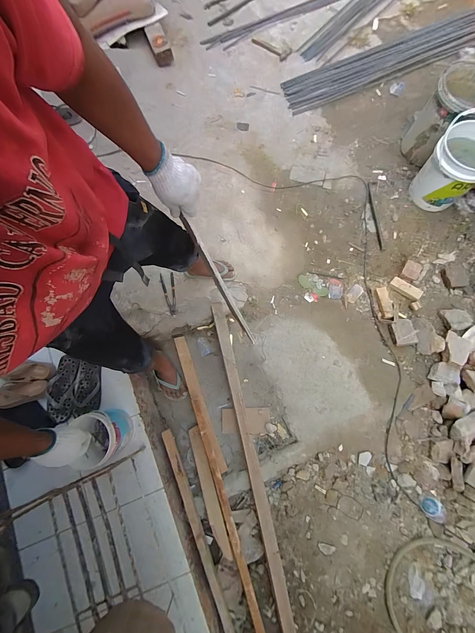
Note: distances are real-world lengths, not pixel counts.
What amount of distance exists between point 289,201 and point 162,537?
5.964 feet

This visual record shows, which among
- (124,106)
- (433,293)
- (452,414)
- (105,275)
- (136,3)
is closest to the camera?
(124,106)

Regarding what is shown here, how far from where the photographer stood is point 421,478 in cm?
125.1

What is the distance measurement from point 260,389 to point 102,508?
787 millimetres

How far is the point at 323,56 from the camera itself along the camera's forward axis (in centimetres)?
200.1

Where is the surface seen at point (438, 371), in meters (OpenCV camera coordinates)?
(1.018, 0.280, 1.357)

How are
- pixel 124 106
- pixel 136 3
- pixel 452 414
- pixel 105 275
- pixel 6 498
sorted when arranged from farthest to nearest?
pixel 136 3 > pixel 452 414 > pixel 6 498 > pixel 105 275 > pixel 124 106

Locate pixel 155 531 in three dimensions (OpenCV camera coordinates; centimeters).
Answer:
(-31.5, 82.3, 102.3)

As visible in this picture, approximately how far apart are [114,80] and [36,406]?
1220mm

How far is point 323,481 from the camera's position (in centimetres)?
125.4

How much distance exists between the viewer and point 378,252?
1.605m

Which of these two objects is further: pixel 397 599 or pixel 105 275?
pixel 397 599

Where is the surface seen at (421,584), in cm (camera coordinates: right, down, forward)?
(82.1, 119.3, 118.9)

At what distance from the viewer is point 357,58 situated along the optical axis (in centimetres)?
196.8

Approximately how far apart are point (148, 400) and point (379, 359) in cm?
117.5

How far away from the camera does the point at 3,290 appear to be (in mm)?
249

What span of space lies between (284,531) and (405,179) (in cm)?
210.8

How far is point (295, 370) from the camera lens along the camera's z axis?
54.02 inches

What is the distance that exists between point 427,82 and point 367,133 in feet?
2.022

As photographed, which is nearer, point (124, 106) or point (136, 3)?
point (124, 106)

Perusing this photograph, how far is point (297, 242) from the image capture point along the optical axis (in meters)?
1.620

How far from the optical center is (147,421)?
1.154m
